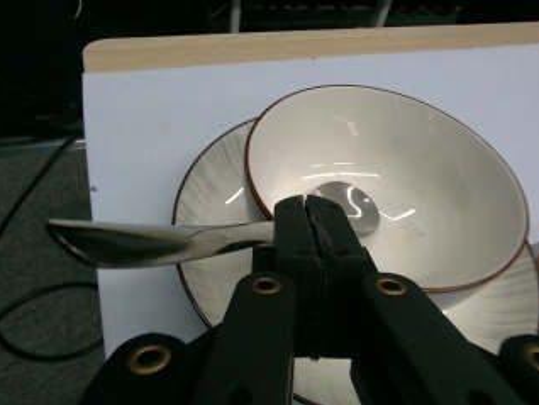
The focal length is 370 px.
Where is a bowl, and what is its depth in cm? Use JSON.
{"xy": [361, 136], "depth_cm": 19.3}
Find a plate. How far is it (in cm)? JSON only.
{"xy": [494, 310], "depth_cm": 17.9}
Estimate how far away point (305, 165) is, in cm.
19.0
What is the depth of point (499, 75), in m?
0.38
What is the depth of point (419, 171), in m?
0.19
